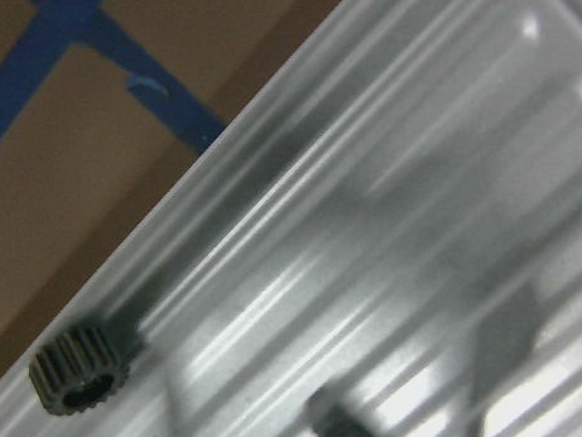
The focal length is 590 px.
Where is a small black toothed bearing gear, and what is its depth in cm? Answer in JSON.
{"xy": [75, 373], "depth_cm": 13.7}
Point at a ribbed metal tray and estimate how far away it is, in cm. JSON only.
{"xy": [436, 225], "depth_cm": 14.0}
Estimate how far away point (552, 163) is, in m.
0.134
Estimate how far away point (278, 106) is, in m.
0.131
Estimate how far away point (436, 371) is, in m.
0.150
